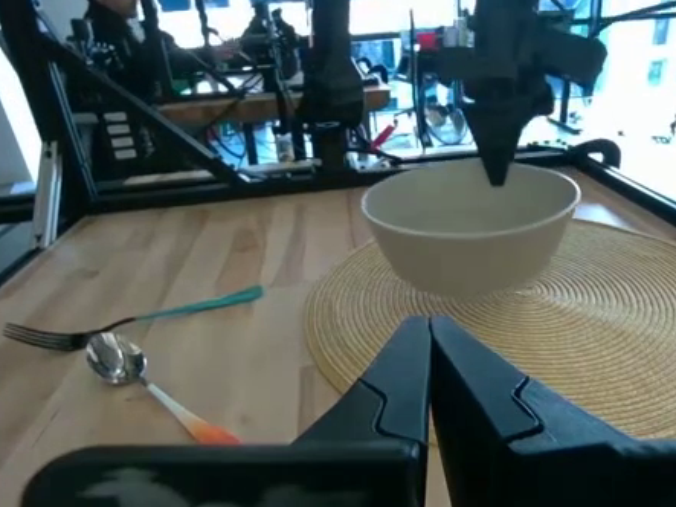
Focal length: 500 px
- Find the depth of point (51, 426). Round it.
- 35 centimetres.
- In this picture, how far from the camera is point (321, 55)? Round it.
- 66 centimetres.
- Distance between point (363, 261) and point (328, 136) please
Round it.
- 28 centimetres.
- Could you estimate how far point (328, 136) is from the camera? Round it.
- 72 centimetres.
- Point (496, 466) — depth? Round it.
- 6 centimetres.
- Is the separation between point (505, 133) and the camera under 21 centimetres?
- No.
